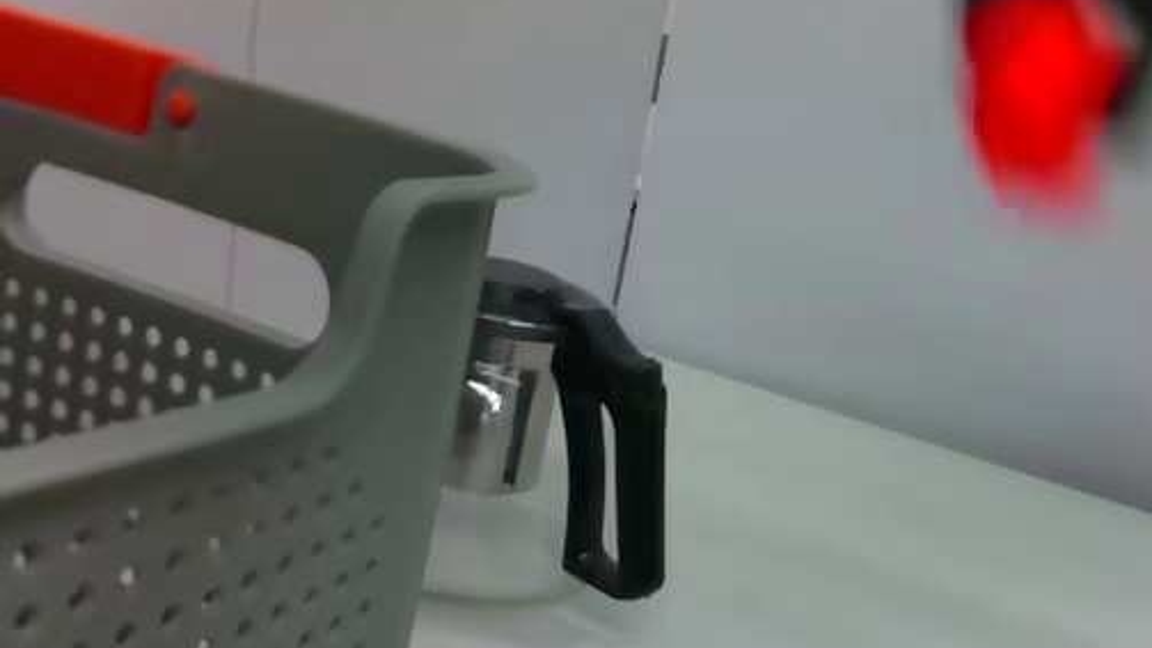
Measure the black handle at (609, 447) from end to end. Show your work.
Real span ≈ 10.7 cm
Endpoints: (609, 312), (609, 596)
Span in pixels = 596 - 312 = 284 px
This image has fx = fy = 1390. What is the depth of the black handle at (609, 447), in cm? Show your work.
Distance = focal length × real span / span in pixels = 1390 × 10.7 / 284 = 52.4 cm
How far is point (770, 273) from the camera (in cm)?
92.6
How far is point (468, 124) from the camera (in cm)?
73.8
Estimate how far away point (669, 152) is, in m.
0.925
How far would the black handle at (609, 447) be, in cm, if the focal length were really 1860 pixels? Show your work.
Distance = focal length × real span / span in pixels = 1860 × 10.7 / 284 = 70.1 cm
